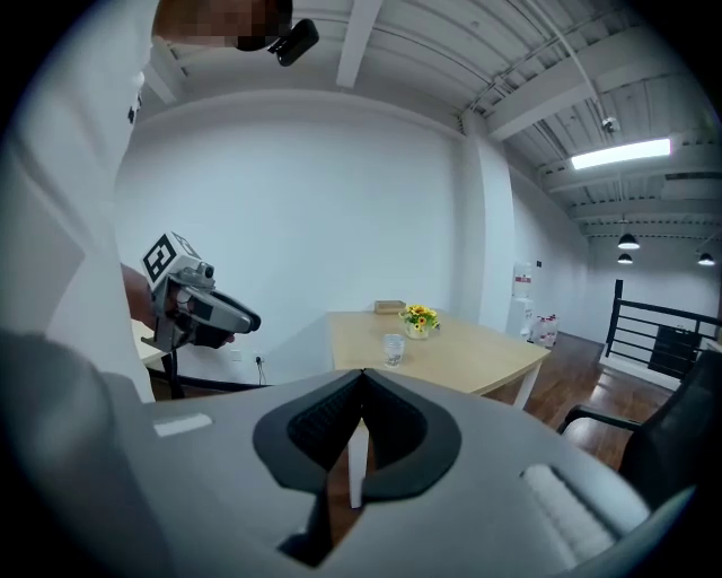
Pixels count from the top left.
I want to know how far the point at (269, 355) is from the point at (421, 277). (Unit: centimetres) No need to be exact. about 141 centimetres
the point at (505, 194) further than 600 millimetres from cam yes
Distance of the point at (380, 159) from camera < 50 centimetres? no
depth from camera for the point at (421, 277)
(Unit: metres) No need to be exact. about 1.41 metres
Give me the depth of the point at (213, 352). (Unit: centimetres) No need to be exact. about 110 centimetres
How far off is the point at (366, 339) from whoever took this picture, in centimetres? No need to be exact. about 80 centimetres
